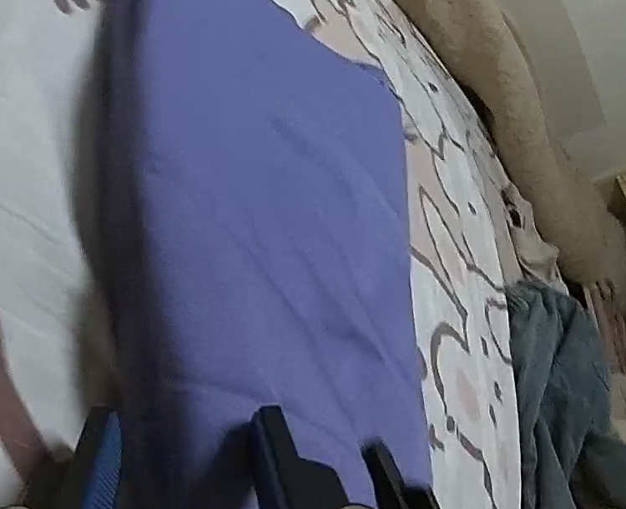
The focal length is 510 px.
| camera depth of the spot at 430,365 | 0.365 m. |
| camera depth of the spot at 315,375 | 0.171 m. |
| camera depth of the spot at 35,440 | 0.105 m. |
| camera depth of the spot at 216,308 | 0.143 m. |
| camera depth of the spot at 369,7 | 0.710 m. |
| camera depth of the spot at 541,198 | 1.274 m. |
